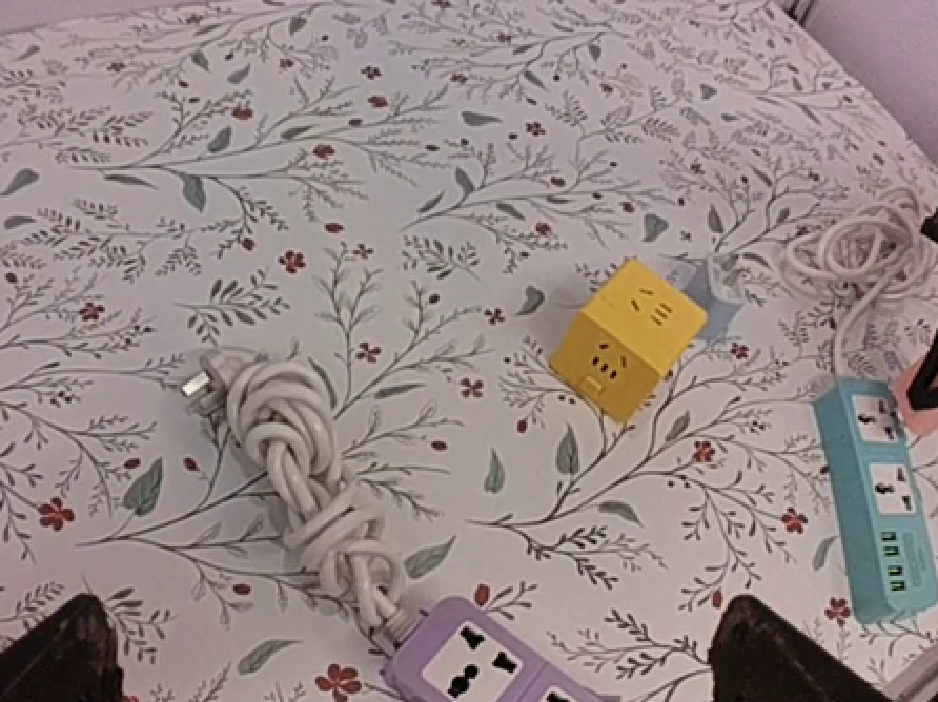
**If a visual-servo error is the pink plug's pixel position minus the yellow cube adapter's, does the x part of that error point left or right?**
Right.

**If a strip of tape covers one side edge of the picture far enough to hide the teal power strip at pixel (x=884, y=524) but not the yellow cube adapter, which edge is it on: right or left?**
Right.

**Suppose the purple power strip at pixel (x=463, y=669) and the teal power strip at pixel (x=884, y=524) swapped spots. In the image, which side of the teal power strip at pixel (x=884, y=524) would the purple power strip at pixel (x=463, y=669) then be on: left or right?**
Right.

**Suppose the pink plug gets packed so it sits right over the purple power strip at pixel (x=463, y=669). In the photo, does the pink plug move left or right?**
Left.

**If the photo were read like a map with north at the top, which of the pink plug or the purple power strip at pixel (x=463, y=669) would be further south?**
The purple power strip.

